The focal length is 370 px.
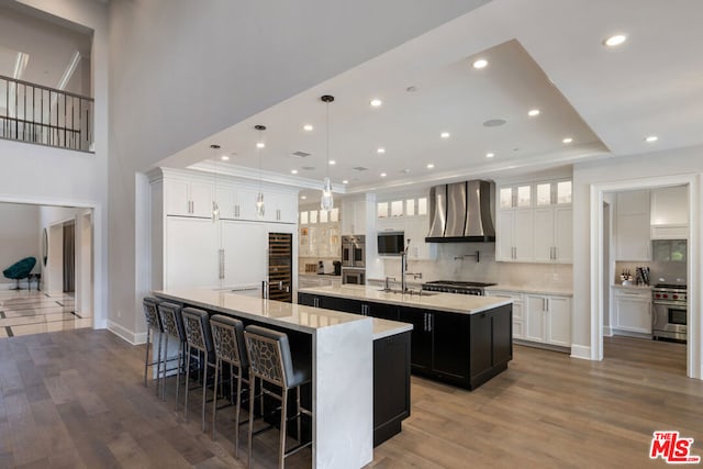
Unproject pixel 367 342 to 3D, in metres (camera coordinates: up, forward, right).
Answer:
(-0.77, 2.66, 0.11)

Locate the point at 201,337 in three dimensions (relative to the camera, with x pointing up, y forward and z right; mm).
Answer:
(-912, 3266, -1325)

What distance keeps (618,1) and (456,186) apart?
4876 mm

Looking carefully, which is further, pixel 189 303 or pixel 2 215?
pixel 2 215

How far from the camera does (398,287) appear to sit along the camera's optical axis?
23.7 ft

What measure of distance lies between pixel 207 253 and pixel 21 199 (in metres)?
3.18

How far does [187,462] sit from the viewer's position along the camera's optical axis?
8.52ft

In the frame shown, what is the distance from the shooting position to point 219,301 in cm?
361

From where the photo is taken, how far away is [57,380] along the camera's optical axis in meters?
4.20

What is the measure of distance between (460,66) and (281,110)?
1482 millimetres

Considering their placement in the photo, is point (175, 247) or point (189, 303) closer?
point (189, 303)

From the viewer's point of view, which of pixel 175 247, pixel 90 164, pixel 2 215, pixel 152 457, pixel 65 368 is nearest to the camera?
pixel 152 457

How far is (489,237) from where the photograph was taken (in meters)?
6.31

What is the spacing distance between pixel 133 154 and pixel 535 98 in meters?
5.74

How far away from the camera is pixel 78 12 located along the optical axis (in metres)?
6.89

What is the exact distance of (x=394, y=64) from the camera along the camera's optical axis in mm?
2328

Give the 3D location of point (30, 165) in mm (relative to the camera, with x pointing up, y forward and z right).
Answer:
(1145, 6117, -5317)

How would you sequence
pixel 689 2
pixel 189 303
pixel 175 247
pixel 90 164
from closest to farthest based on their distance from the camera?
pixel 689 2 → pixel 189 303 → pixel 175 247 → pixel 90 164

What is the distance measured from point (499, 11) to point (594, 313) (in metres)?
4.64

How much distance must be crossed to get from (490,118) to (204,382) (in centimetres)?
378

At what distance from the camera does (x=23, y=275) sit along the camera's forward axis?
12391mm

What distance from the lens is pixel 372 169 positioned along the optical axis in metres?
6.19

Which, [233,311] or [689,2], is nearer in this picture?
[689,2]
